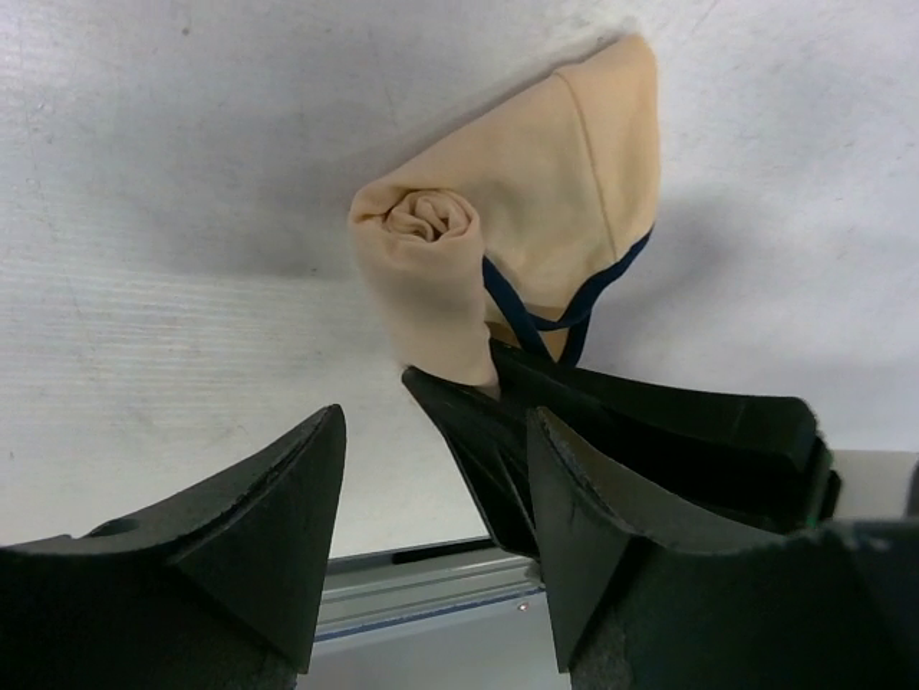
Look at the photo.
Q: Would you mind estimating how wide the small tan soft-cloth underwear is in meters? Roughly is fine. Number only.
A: 0.10
